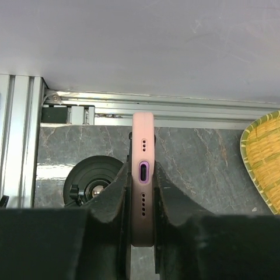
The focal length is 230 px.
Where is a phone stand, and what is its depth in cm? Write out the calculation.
Position in the image: (92, 182)
Edges: (63, 199), (113, 157)
Apparent size = √((113 − 63)² + (199 − 157)²) = 65 px
Real size ≈ 9.9 cm
Distance from the camera = focal length × real size ÷ apparent size = 230 × 9.9 ÷ 65 = 35.0 cm
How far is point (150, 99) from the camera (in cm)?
44.3
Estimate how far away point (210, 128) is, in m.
0.428
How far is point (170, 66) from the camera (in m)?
0.354
